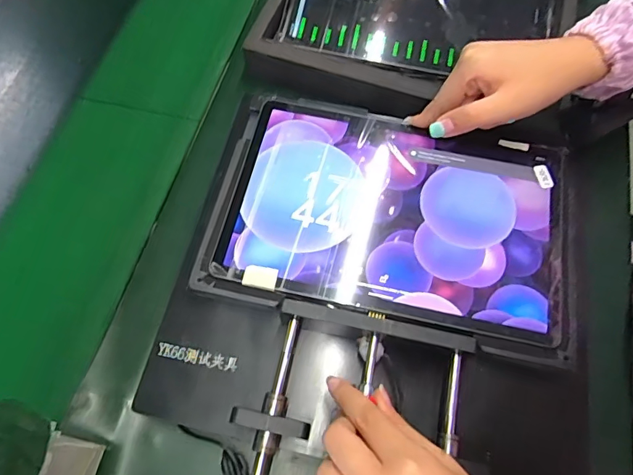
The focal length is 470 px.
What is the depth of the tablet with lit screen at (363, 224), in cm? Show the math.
Opposite edges: (236, 184), (561, 250)
Real size ≈ 26.1 cm
Size in the image = √((561 − 236)² + (250 − 184)²) = 332 px
Distance from the camera = focal length × real size ÷ size in the image = 470 × 26.1 ÷ 332 = 36.9 cm
